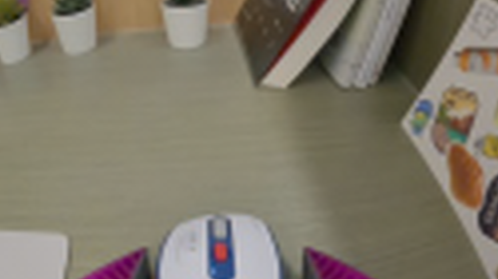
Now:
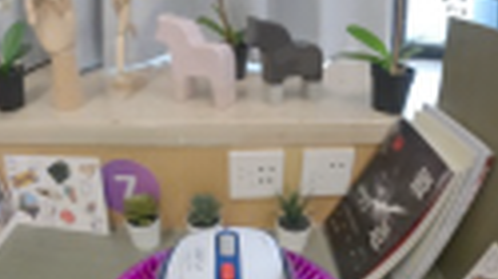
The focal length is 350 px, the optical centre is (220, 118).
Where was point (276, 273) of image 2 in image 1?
moved
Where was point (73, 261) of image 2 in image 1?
out of view
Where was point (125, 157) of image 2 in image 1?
out of view
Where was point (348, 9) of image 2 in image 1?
out of view
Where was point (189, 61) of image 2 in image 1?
out of view
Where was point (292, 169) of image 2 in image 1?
out of view
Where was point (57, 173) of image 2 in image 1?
out of view
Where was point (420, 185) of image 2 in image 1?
out of view
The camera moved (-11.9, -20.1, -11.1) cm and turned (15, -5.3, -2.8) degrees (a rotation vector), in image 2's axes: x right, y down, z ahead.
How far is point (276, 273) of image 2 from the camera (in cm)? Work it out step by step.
Same point in image 1: it moved, so can't triangulate
Depth by eye ≈ 11.3 cm
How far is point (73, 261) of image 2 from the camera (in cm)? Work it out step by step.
Same point in image 1: out of view, so can't triangulate
Depth by eye ≈ 52.4 cm
